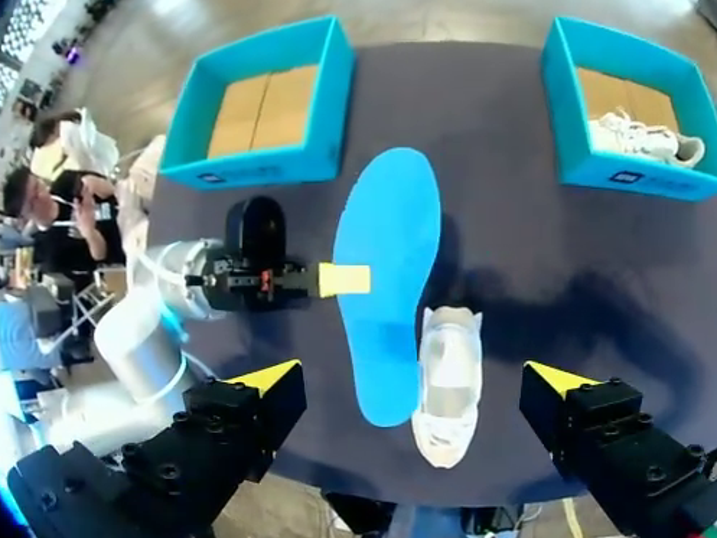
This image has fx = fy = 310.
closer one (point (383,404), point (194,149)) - point (383,404)
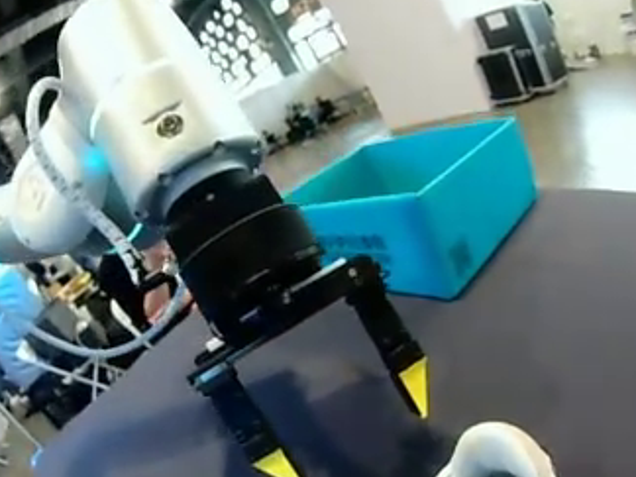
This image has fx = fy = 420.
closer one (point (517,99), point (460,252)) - point (460,252)
